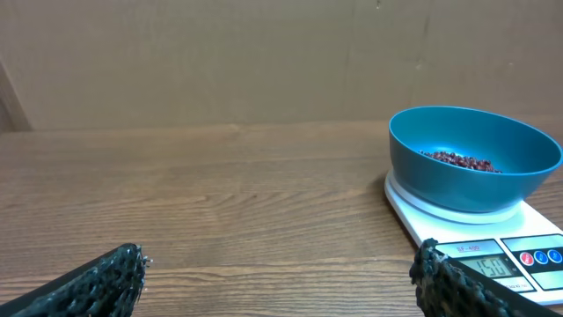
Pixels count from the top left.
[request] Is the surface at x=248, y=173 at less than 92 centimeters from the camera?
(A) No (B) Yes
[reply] B
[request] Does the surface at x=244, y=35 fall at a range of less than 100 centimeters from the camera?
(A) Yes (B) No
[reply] A
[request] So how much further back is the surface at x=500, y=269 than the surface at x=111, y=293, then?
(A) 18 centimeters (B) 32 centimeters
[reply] A
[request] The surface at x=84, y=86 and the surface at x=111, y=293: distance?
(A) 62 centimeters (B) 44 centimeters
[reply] A
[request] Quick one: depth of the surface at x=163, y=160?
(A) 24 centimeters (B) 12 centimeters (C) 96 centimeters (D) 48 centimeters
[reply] D
